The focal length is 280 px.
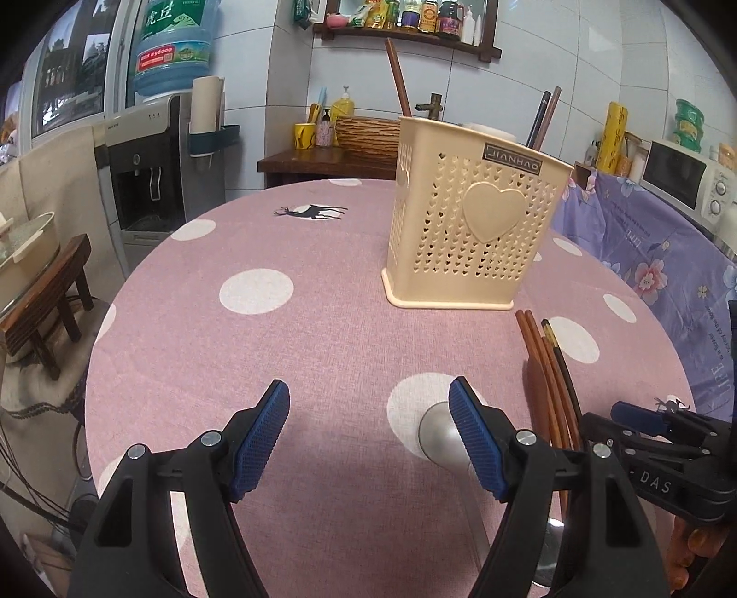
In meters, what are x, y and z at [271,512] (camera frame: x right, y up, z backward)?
(-0.049, -0.101, -0.108)

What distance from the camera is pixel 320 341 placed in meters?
0.205

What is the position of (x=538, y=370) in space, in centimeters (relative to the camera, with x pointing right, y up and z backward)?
(13.0, -4.8, -18.6)

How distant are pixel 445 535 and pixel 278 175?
0.969m

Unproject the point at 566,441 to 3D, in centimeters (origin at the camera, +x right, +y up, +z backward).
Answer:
(13.5, -9.1, -14.3)

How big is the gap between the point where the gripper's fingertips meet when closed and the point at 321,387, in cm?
5.5

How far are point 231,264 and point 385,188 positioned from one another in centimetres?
38.1

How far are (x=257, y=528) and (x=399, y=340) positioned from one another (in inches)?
6.39

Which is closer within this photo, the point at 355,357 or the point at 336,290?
the point at 355,357

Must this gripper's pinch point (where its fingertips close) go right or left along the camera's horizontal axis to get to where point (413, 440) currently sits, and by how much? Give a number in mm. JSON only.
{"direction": "right", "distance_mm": 26}

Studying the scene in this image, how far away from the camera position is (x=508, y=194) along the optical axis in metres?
0.180

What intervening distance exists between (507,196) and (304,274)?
0.195 meters

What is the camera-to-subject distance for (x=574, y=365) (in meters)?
0.208

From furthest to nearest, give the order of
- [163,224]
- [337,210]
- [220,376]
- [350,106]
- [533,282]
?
[350,106], [163,224], [337,210], [533,282], [220,376]

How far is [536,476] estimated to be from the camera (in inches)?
2.16

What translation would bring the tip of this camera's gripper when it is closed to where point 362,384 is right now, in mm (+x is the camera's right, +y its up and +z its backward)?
(-4, -14, -49)

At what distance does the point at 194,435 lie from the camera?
131mm

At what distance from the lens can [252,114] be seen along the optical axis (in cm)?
69.1

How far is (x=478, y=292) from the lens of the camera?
245mm

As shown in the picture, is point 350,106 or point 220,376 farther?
point 350,106

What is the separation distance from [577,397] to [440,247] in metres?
0.173

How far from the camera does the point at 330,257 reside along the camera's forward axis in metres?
0.301

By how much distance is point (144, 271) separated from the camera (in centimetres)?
24.6

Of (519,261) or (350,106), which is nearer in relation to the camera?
(519,261)

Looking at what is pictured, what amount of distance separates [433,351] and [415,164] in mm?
135

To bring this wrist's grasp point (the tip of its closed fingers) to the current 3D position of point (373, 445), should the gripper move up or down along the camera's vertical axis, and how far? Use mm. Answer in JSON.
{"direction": "down", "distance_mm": 42}

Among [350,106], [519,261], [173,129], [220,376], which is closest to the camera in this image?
[220,376]
